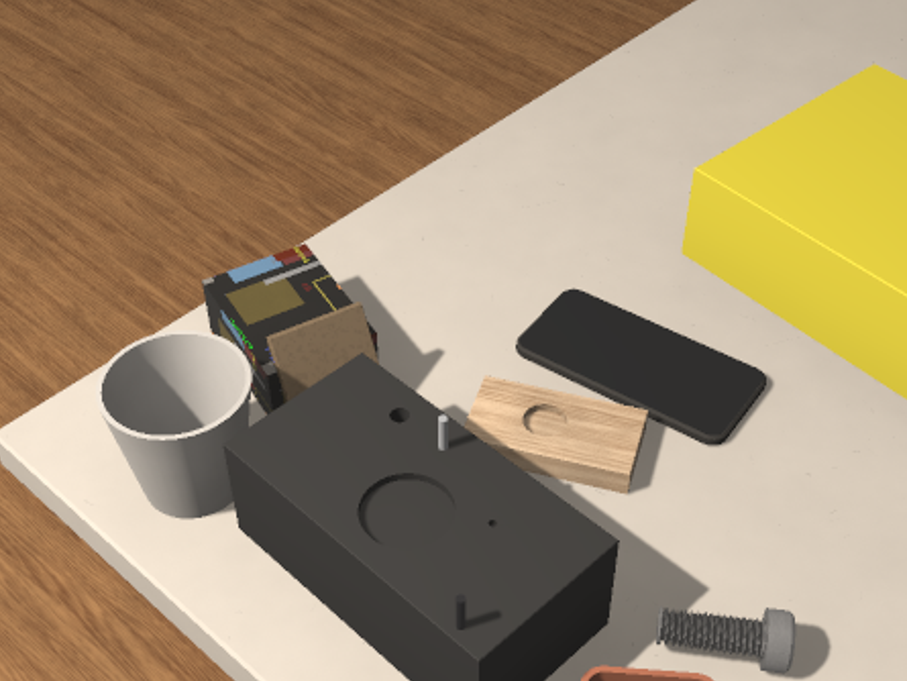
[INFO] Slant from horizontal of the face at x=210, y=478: 81 deg
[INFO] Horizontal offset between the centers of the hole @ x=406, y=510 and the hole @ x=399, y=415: 0.064 m
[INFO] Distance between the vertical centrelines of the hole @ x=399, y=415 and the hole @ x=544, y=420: 0.092 m
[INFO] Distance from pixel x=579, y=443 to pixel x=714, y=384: 0.102 m
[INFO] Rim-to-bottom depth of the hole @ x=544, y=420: 0.006 m
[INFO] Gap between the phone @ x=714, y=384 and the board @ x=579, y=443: 0.009 m
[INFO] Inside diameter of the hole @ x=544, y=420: 0.026 m
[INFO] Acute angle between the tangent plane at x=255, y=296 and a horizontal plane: 0 deg
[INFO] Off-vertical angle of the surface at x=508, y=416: 90 deg
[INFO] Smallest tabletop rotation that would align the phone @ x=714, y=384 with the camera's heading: 55 deg
